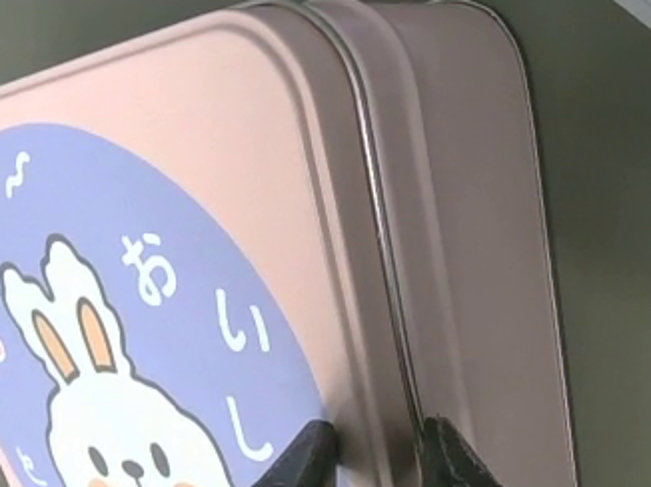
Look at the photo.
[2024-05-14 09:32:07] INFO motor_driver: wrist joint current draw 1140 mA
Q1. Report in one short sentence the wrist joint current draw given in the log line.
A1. The wrist joint current draw is 1140 mA.

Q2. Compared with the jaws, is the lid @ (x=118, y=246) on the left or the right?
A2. left

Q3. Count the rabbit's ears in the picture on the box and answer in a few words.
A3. Two ears.

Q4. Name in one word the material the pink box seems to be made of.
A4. Metal

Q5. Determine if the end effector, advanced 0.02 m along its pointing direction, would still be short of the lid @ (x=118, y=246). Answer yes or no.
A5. Yes

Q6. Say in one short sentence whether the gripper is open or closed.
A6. The gripper is open, with a gap between its two fingertips.

